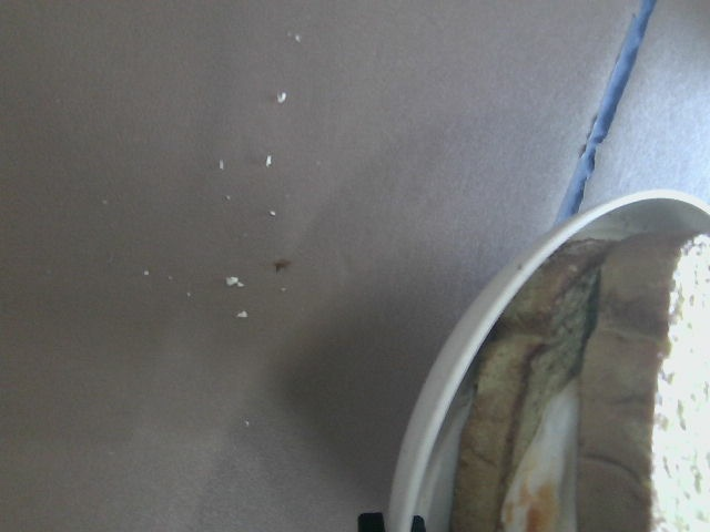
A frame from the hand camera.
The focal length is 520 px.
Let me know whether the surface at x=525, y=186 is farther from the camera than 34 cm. No
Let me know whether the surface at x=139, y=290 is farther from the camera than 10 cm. Yes
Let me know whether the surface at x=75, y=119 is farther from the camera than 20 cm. No
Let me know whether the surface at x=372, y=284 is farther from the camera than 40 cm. No
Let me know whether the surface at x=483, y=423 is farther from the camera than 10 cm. Yes
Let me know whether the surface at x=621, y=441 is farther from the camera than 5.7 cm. Yes
